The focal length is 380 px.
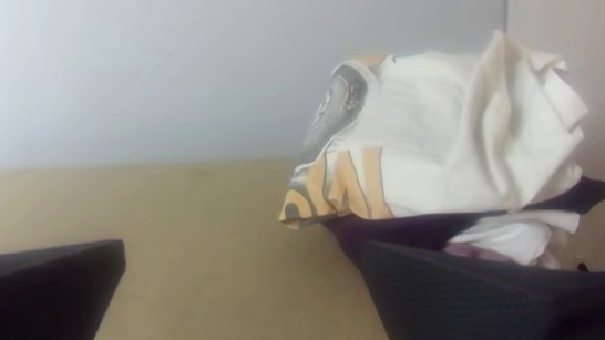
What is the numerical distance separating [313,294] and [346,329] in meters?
0.047

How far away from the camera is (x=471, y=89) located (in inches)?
11.31

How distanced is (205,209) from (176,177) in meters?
0.108

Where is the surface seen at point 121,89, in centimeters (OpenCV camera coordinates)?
(-31.5, -14.2, 60.3)

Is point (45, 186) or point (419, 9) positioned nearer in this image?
point (45, 186)

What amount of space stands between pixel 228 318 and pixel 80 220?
236 millimetres

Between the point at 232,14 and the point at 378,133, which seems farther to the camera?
the point at 232,14

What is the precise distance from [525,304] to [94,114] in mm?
703

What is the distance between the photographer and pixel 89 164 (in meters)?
0.642

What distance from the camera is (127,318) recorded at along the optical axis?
0.842ft

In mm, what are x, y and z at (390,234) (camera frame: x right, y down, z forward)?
(72, 51, 298)

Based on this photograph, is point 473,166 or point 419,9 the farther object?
point 419,9

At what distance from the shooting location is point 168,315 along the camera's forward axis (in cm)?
26.7

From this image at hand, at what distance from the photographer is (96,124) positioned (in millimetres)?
617

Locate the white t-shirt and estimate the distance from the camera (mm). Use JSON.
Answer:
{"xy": [455, 137], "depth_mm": 267}

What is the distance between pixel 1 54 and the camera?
52.8 centimetres

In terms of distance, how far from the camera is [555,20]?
700 mm

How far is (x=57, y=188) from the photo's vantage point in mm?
455
